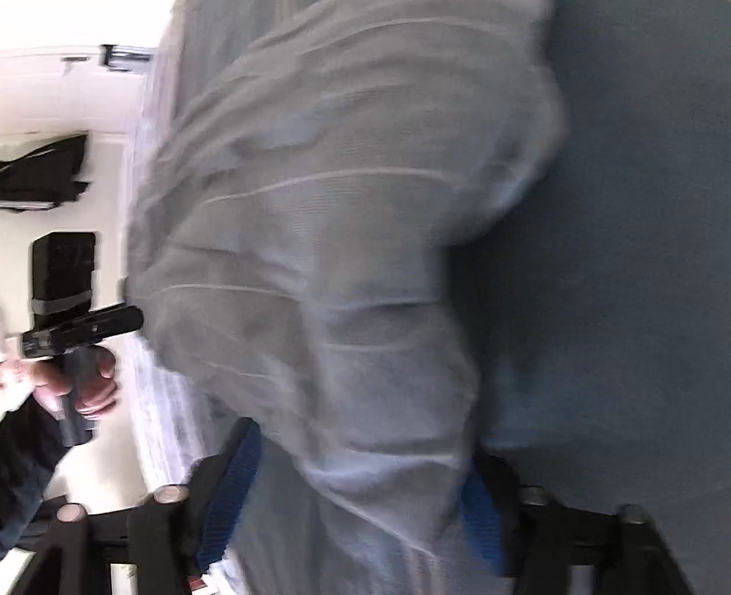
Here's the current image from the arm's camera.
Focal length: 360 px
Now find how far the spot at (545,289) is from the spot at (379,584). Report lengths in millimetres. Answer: 157 millimetres
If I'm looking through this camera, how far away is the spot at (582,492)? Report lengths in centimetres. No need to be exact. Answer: 8 centimetres
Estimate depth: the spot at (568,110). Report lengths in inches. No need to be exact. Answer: 3 inches
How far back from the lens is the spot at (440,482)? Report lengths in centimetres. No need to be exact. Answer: 8 centimetres
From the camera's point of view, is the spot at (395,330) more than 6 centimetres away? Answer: Yes
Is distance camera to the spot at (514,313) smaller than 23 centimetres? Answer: Yes
